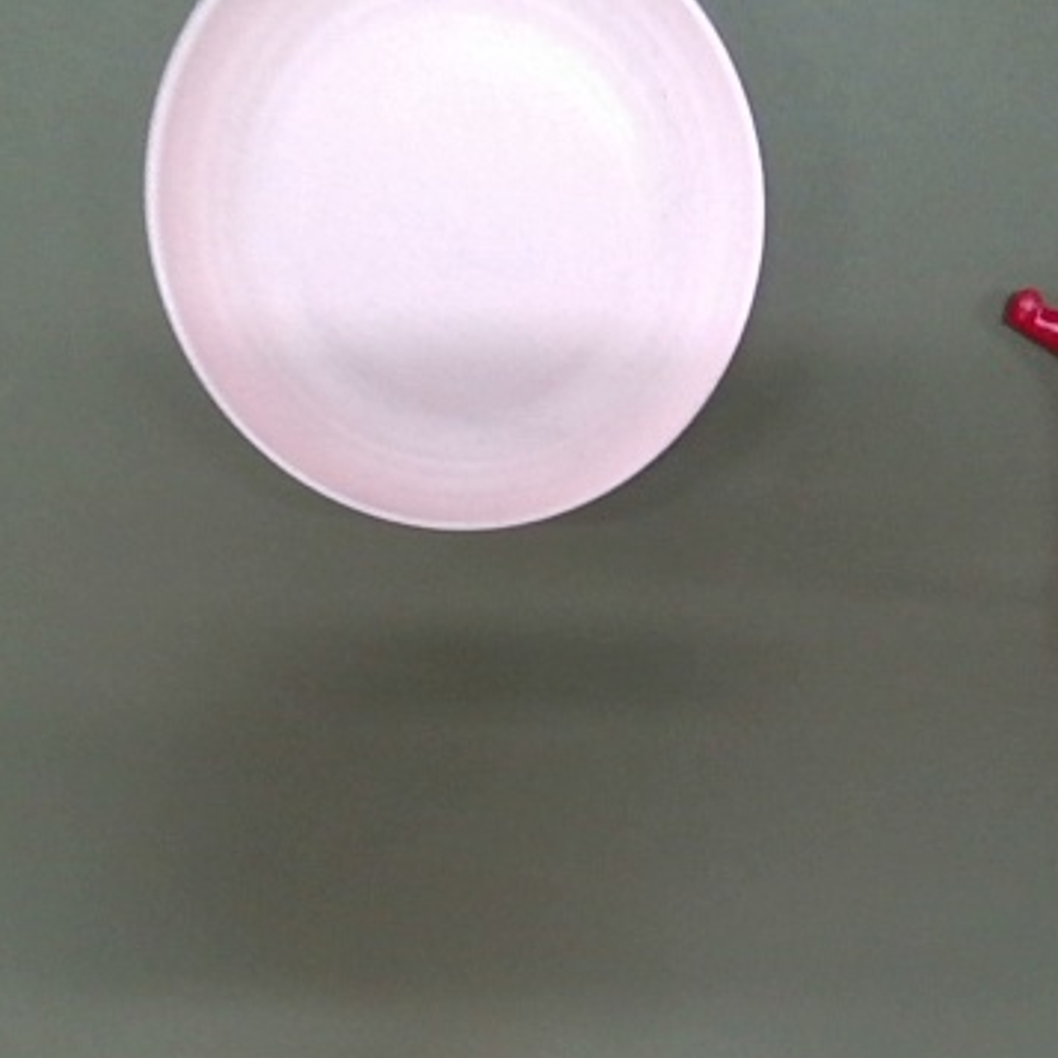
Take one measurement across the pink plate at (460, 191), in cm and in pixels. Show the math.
Actual size ≈ 19.5 cm
Opposite edges: (149, 240), (760, 240)
Size in pixels = 760 - 149 = 611 px
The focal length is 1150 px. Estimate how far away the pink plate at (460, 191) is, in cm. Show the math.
Distance = focal length · actual size / size in pixels = 1150 · 19.5 / 611 = 36.7 cm
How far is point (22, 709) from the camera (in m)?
0.471
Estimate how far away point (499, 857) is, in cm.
49.4
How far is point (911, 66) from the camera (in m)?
0.367
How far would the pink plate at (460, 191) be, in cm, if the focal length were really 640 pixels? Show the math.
Distance = focal length · actual size / size in pixels = 640 · 19.5 / 611 = 20.4 cm
